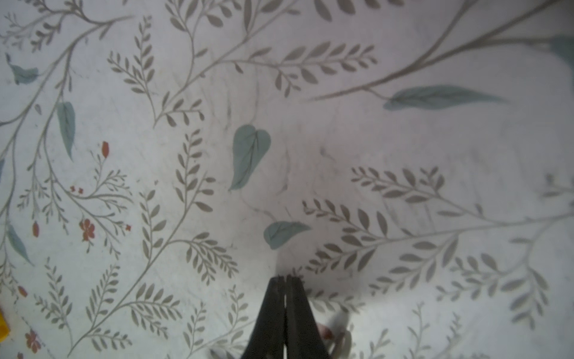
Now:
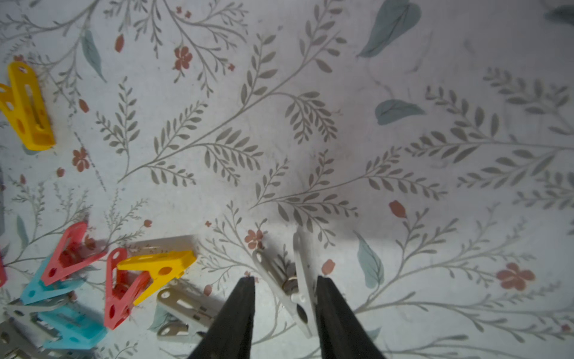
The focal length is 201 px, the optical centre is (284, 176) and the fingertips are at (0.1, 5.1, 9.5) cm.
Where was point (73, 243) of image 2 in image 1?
out of view
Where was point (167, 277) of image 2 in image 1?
out of view
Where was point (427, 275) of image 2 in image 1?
out of view
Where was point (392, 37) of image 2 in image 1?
[253, 165]
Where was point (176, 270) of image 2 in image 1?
out of view
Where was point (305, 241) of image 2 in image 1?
out of view
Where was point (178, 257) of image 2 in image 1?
out of view
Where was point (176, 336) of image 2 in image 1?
out of view
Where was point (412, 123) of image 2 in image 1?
[302, 240]
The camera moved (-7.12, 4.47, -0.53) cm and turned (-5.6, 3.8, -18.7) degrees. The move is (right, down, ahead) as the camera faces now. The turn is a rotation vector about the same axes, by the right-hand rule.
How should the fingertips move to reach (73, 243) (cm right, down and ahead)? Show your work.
In image 1: out of view, so can't triangulate
Depth ≈ 15.4 cm
Right of the camera ≈ -16.2 cm
Down from the camera ≈ 4.8 cm
From the fingertips = (right, down, depth) - fingertips = (-16.2, 4.8, 15.4) - (0.1, 5.1, 9.5) = (-16.3, -0.3, 5.9) cm
Between the fingers? no
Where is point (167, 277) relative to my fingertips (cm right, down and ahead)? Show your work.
In image 1: out of view, so can't triangulate
Depth ≈ 13.1 cm
Right of the camera ≈ -7.6 cm
Down from the camera ≈ 6.2 cm
From the fingertips = (right, down, depth) - fingertips = (-7.6, 6.2, 13.1) - (0.1, 5.1, 9.5) = (-7.7, 1.1, 3.6) cm
Between the fingers? no
